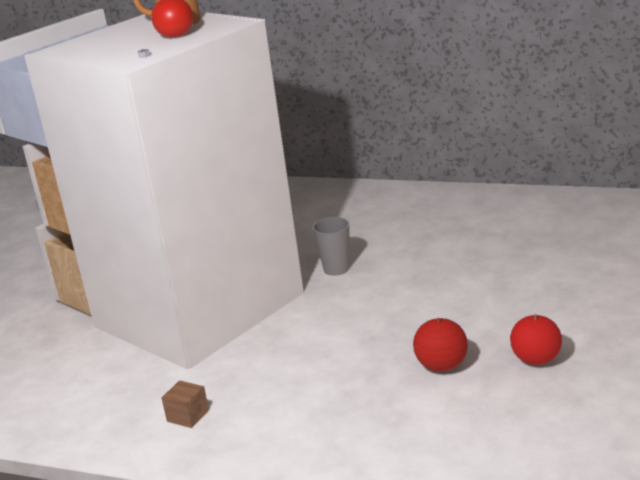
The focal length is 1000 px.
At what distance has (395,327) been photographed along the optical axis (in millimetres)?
1659

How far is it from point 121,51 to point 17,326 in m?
0.592

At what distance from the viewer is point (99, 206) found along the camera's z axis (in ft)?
5.213

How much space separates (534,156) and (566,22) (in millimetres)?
288

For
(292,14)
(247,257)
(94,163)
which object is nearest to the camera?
(94,163)

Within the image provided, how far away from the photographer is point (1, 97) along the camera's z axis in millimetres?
1684

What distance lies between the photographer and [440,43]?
79.25 inches

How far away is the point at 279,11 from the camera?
2098mm

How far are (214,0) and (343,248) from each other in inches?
26.61

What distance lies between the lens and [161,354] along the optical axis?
1.655 metres

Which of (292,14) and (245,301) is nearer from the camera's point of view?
(245,301)

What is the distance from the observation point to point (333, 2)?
2049 millimetres

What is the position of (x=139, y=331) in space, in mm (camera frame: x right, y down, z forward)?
(-303, 154, 1672)

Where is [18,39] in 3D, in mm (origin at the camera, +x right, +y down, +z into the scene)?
(-517, -344, 1709)

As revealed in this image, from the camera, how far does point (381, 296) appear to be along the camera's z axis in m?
1.754

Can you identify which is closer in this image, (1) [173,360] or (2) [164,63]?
(2) [164,63]

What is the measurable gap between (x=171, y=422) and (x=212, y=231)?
0.307 m
